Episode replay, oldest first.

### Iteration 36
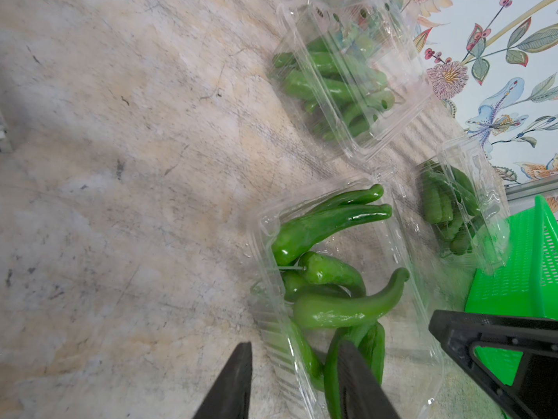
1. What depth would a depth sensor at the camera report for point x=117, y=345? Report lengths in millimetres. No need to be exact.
Approx. 139 millimetres.

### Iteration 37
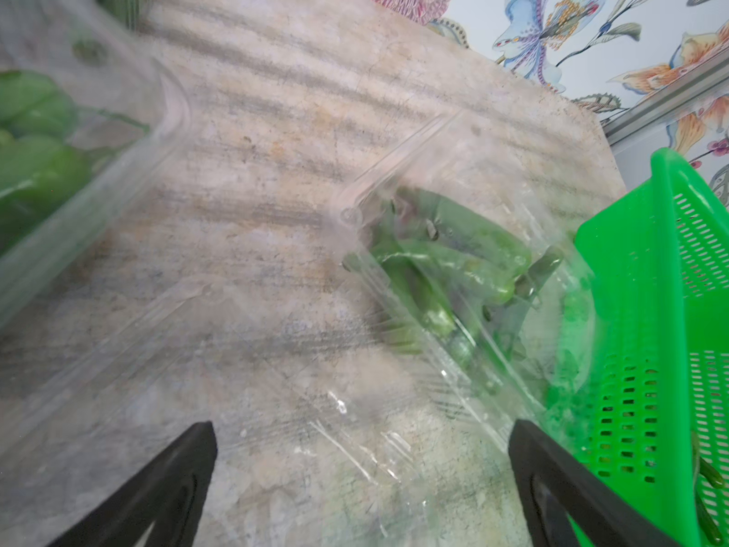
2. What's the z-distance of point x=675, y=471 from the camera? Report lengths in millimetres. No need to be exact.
Approx. 134 millimetres.
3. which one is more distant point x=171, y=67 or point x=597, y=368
Point x=597, y=368.

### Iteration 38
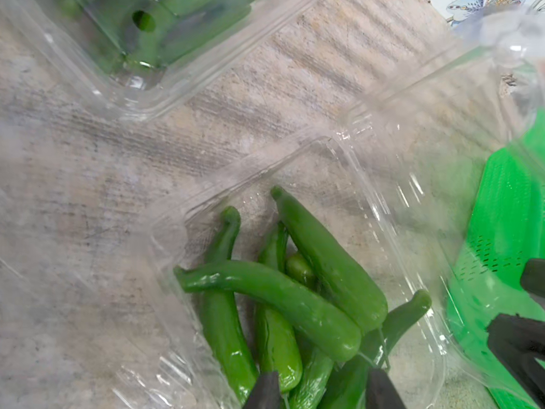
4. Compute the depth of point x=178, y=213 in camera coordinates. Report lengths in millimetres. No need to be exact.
Approx. 199 millimetres.
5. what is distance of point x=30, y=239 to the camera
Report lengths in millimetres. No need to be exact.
Approx. 161 millimetres.
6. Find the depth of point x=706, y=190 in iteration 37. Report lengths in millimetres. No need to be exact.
Approx. 305 millimetres.
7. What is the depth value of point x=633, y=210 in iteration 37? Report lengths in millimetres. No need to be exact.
Approx. 273 millimetres.
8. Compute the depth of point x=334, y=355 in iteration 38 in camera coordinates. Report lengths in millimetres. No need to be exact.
Approx. 147 millimetres.
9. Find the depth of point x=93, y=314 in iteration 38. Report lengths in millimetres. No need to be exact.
Approx. 167 millimetres.
